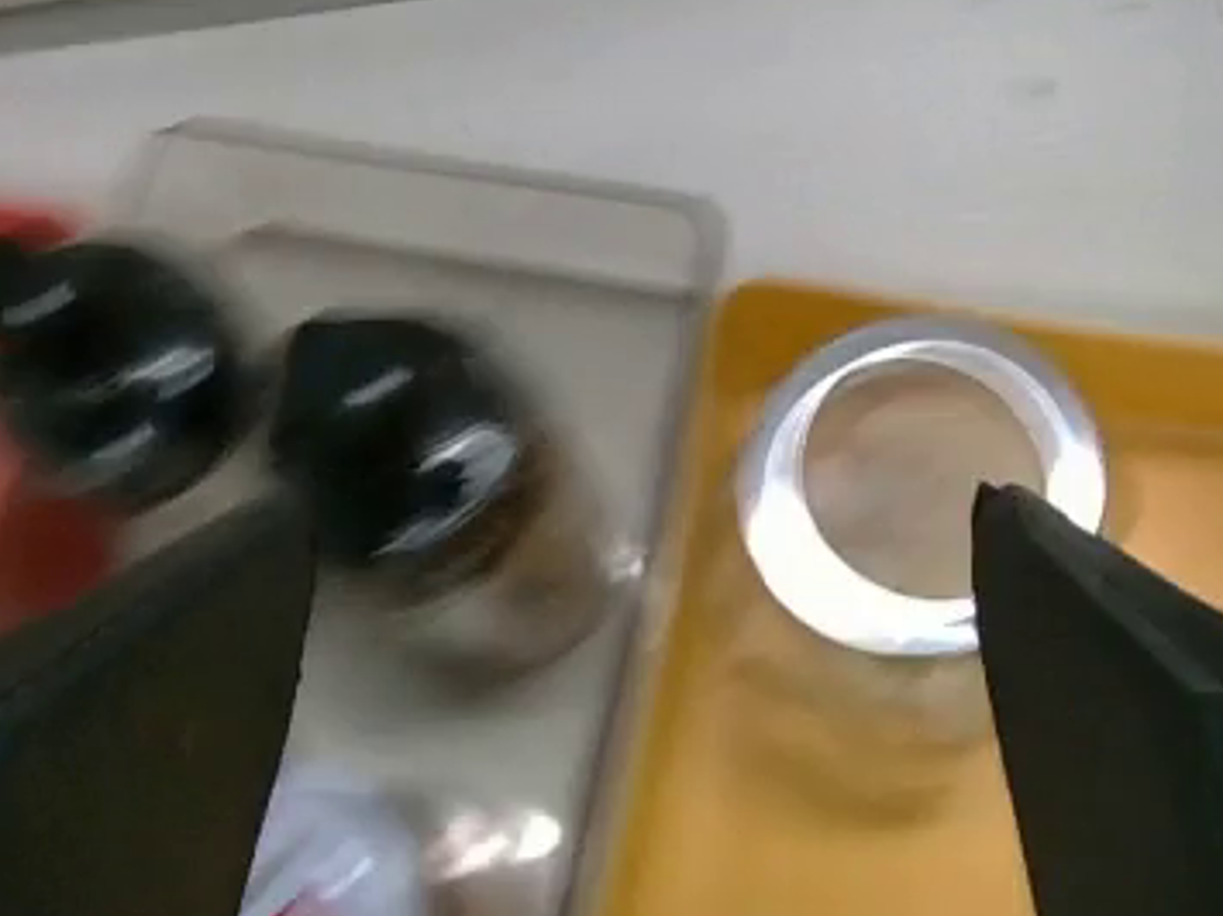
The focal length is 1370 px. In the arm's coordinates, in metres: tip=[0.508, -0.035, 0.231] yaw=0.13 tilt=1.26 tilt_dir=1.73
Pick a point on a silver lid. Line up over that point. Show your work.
Silver lid: pixel (845, 607)
Where the gripper would land: (755, 731)
Error right in the image: about 0.024 m
Error up in the image: about 0.012 m
Image right, in the arm's axes = (cos(yaw), sin(yaw)) = (cos(0.13), sin(0.13)) = (0.992, 0.130)
Image up, in the arm's axes = (-sin(yaw), cos(yaw)) = (-0.130, 0.992)
Move = error right * image right + error up * image up = 0.024 * (0.992, 0.130) + 0.012 * (-0.130, 0.992) = (0.022, 0.015) m
New position = tip + move = (0.508, -0.035) + (0.022, 0.015) = (0.530, -0.020) m
Length of the move = sqrt(0.022^2 + 0.015^2) = 0.027 m
Lined up before the move (within 0.02 m)? 0.027 >= 0.02, so no
